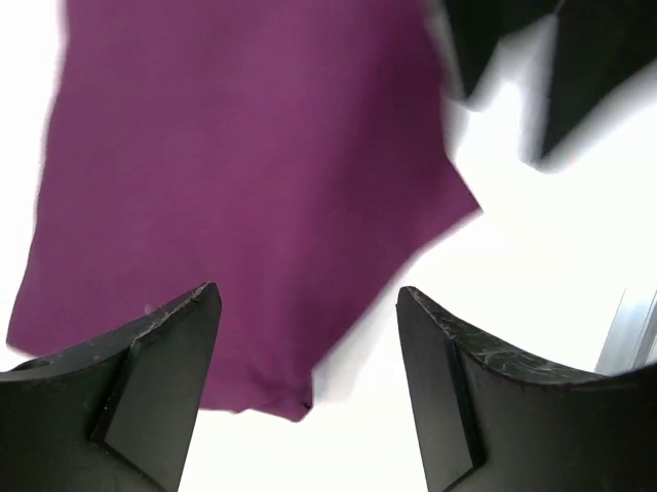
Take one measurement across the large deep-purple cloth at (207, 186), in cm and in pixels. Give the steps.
Physical size ≈ 25.6 cm
Edges: (46, 158), (446, 228)
Size in pixels = sqrt((446 - 46)^2 + (228 - 158)^2) = 406 px
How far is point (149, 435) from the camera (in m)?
0.093
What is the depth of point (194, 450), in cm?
31.4
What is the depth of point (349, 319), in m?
0.230
